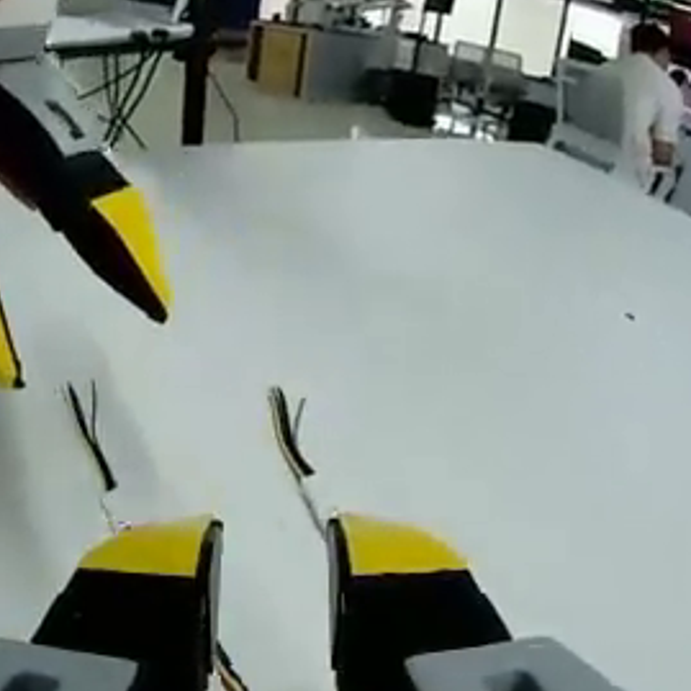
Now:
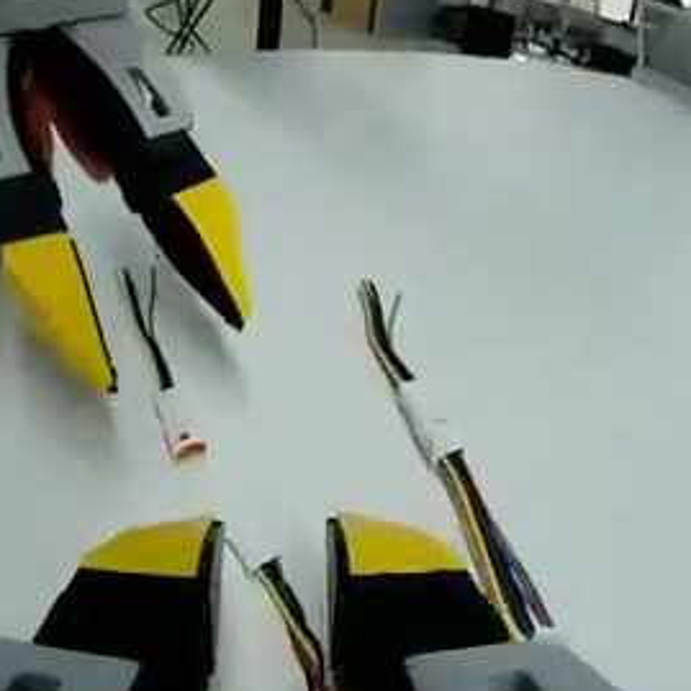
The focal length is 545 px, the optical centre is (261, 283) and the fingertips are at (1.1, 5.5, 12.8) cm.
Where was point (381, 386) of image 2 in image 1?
[286, 477]
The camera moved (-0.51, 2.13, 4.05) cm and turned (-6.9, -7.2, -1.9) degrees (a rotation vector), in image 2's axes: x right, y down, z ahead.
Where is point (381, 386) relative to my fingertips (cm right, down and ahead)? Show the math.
Match in image 1: (286, 477)
Lens distortion: small
With the camera's turn undone = (286, 477) rotated by (6.9, 7.2, 1.9) degrees = (348, 409)
Parallax in x = 348 − 381 = -33 px
Pixels from centre = 348 − 261 = 87 px
Depth = (focal length × move right − pixels from centre × move ahead) ÷ parallax = (545 × (-0.51) − 87 × 4.05) ÷ (-33) = (-277.95 − 352.35) ÷ (-33) = -630.3 ÷ (-33) = 19.1 cm
Right of the camera = (x − centre x) × depth ÷ focal length = (381 − 261) × 19.1 ÷ 545 = 4.2 cm
Down from the camera = (y − centre y) × depth ÷ focal length = (386 − 283) × 19.1 ÷ 545 = 3.6 cm
From the fingertips = (right, down, depth) − fingertips = (4.2, 3.6, 19.1) − (1.1, 5.5, 12.8) = (3.1, -1.9, 6.3) cm
Would closing now pinch that exact spot? no
